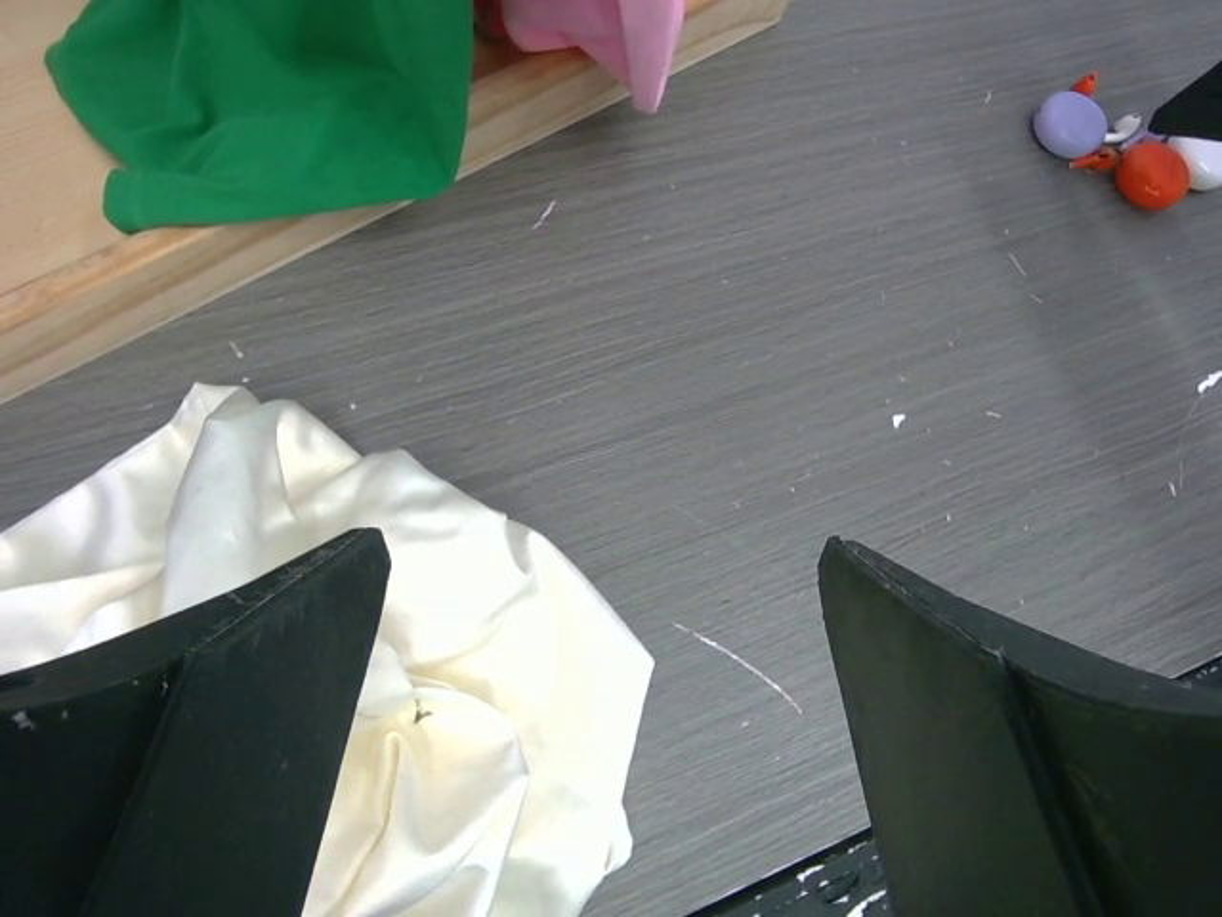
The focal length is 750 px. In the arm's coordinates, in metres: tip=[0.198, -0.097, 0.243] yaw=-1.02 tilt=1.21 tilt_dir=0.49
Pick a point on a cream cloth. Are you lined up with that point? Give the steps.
Cream cloth: at (468, 612)
Where the gripper would land if lowered straight down: (531, 638)
Offset right in the picture ≈ -0.028 m
Offset up in the picture ≈ 0.008 m
Picture right, in the arm's axes = (cos(yaw), sin(yaw)) = (cos(-1.02), sin(-1.02)) = (0.523, -0.852)
Picture up, in the arm's axes = (-sin(yaw), cos(yaw)) = (0.852, 0.523)
Move = offset right * picture right + offset up * picture up = -0.028 * (0.523, -0.852) + 0.008 * (0.852, 0.523) = (-0.008, 0.028) m
Goal = tip + move = (0.198, -0.097) + (-0.008, 0.028) = (0.190, -0.069) m
Length of the move = sqrt((-0.008)^2 + 0.028^2) = 0.029 m
Lined up (within 0.02 m)? 0.029 >= 0.02, so no
